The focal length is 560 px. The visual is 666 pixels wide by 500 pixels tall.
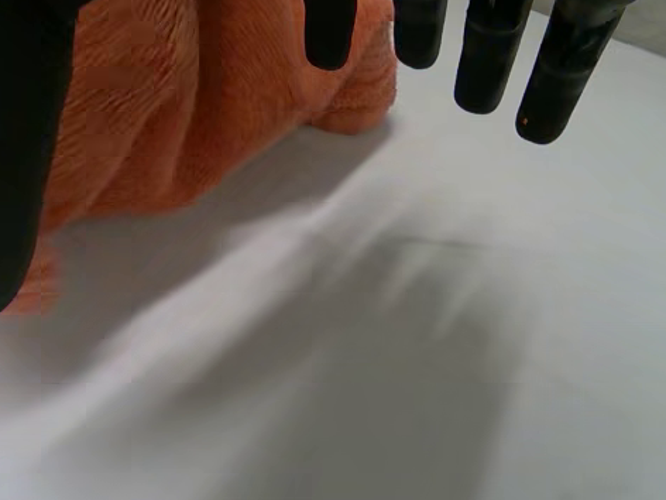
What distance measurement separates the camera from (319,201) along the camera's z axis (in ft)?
0.861

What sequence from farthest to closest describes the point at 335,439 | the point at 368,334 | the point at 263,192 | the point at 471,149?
the point at 471,149
the point at 263,192
the point at 368,334
the point at 335,439

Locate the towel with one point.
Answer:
[185, 86]

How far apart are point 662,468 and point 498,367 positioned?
0.196 feet

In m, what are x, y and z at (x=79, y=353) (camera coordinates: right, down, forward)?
(-0.080, 0.033, 0.172)

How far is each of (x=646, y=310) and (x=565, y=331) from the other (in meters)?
0.051

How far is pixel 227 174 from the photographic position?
10.41 inches

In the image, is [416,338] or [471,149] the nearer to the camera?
[416,338]

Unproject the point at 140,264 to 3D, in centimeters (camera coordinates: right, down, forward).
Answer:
(-7.3, 0.6, 20.7)

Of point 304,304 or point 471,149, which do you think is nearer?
point 304,304

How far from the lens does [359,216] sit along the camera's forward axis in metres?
0.260

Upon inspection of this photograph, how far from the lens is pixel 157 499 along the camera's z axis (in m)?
0.142

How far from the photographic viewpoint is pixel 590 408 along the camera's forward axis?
7.82 inches

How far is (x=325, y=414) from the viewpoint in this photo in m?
0.174

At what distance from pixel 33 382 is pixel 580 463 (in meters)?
0.173

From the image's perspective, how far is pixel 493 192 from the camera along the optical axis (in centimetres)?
30.2

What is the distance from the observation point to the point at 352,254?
0.237m

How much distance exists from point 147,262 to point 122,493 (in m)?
0.091
